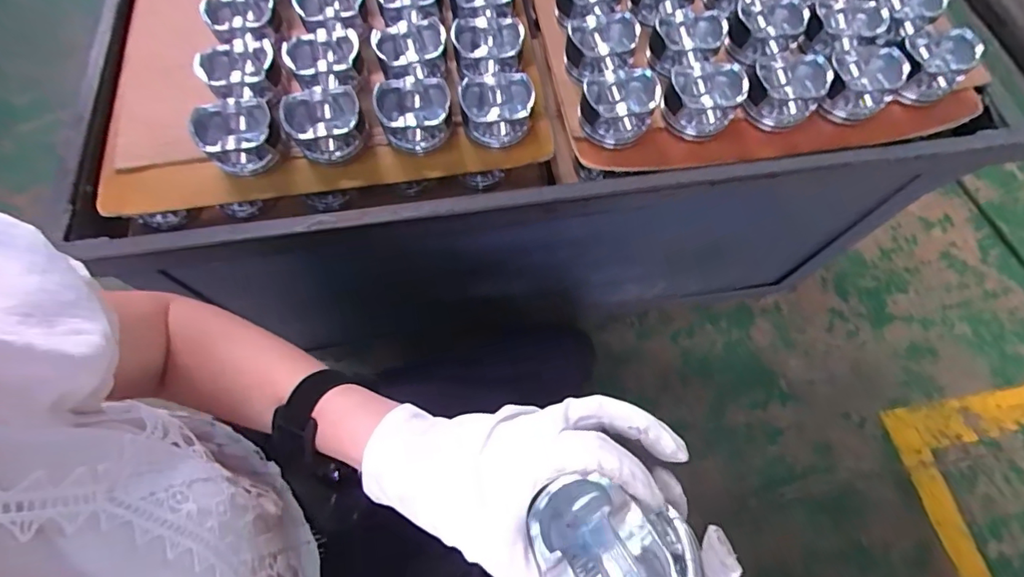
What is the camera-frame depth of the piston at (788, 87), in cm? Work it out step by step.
Edges: (749, 78), (833, 78)
Physical size parallel to the image plane ≈ 9.7 cm
Size in pixels = 833 - 749 = 84 px
Focal length ≈ 490 px
Depth = focal length · physical size / size in pixels = 490 · 9.7 / 84 = 56.6 cm
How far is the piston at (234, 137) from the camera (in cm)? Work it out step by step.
Edges: (190, 132), (278, 132)
Physical size parallel to the image plane ≈ 9.7 cm
Size in pixels = 278 - 190 = 88 px
Depth = focal length · physical size / size in pixels = 490 · 9.7 / 88 = 54.0 cm
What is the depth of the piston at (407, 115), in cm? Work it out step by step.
Edges: (373, 107), (450, 107)
Physical size parallel to the image plane ≈ 8.7 cm
Size in pixels = 450 - 373 = 77 px
Depth = focal length · physical size / size in pixels = 490 · 8.7 / 77 = 55.4 cm
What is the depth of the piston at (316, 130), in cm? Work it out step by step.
Edges: (280, 125), (363, 125)
Physical size parallel to the image plane ≈ 9.2 cm
Size in pixels = 363 - 280 = 83 px
Depth = focal length · physical size / size in pixels = 490 · 9.2 / 83 = 54.3 cm
